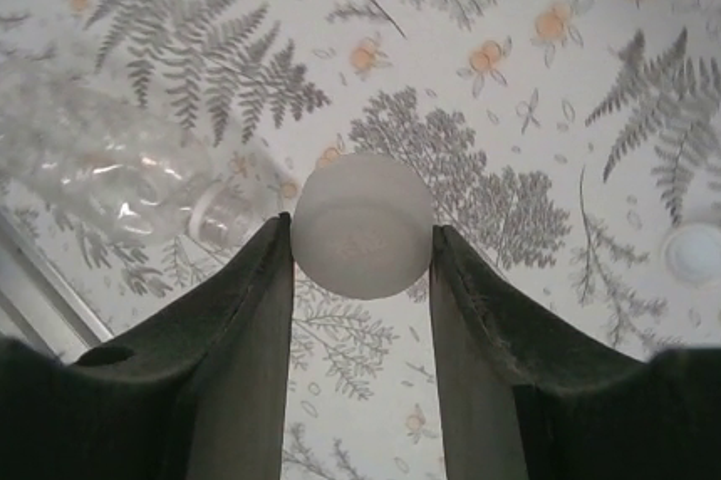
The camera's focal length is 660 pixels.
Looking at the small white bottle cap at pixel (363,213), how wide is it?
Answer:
Approximately 3.0 cm
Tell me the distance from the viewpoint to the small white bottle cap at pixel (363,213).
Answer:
Approximately 13.9 cm
